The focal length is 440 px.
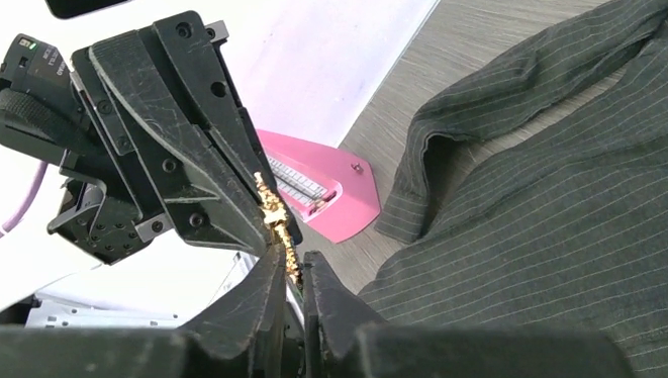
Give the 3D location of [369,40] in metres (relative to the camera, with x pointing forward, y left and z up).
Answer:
(0.760, -0.058, 0.251)

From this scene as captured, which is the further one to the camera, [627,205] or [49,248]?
[627,205]

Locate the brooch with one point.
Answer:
[279,229]

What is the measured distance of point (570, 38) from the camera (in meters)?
0.448

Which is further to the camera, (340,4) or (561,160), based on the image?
(340,4)

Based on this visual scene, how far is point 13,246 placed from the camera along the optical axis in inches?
12.77

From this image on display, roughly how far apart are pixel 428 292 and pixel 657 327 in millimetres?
197

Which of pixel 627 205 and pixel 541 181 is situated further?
pixel 541 181

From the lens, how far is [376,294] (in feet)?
1.637

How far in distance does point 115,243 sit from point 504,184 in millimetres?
359

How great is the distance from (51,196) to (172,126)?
0.711ft

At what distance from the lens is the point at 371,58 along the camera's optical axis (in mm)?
777

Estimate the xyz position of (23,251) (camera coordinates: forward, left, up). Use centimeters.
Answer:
(32.7, 24.8, -4.9)

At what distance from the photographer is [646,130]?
379 mm

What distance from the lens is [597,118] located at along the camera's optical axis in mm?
424

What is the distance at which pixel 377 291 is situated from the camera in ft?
1.641

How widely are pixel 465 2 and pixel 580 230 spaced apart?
39.3cm

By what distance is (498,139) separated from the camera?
1.639 ft
